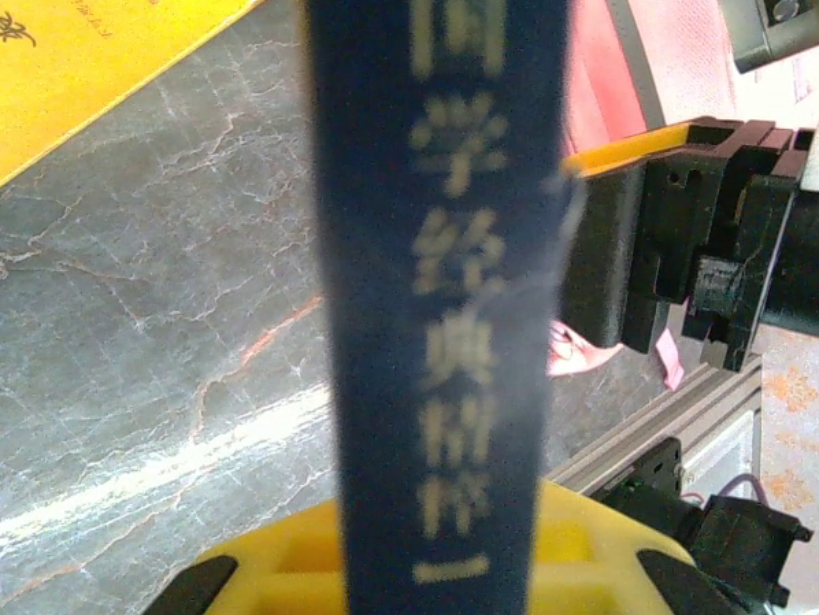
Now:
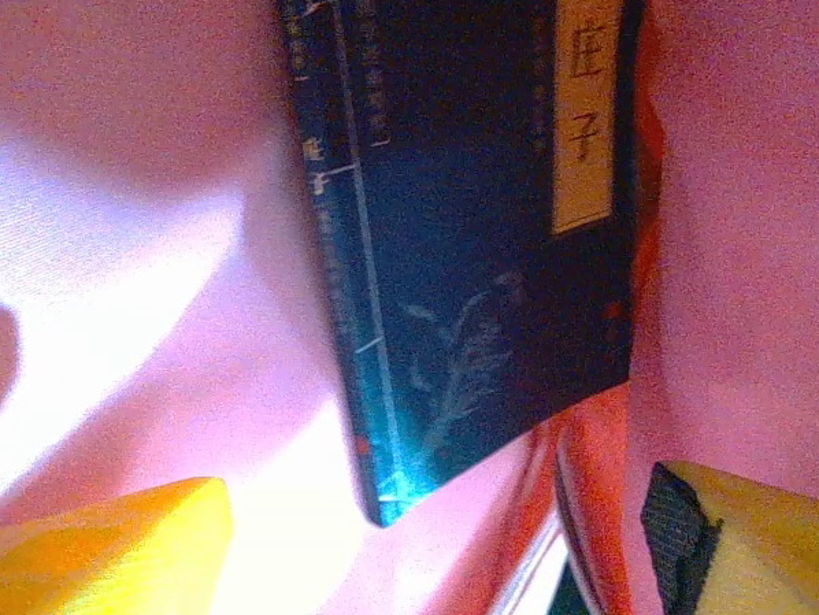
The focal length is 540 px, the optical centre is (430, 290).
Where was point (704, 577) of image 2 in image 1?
on the gripper
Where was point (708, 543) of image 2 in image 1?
on the gripper
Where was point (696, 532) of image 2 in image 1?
on the gripper
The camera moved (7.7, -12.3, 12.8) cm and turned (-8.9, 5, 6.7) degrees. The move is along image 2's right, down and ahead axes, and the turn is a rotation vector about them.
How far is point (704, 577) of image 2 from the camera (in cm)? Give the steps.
Match in image 1: it moves with the camera, so can't triangulate
Estimated depth ≈ 7.4 cm
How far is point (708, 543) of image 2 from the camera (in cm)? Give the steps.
Match in image 1: it moves with the camera, so can't triangulate
Estimated depth ≈ 7.3 cm
